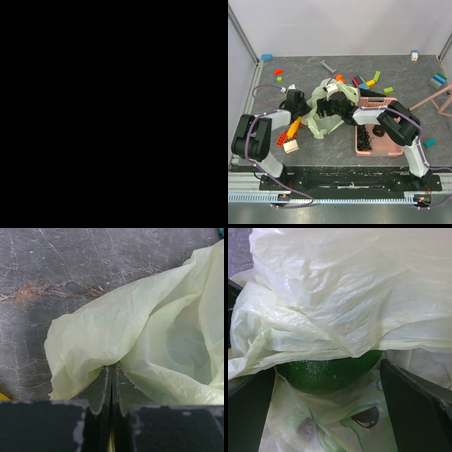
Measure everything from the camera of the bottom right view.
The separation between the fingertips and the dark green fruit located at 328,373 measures 2.4 cm.
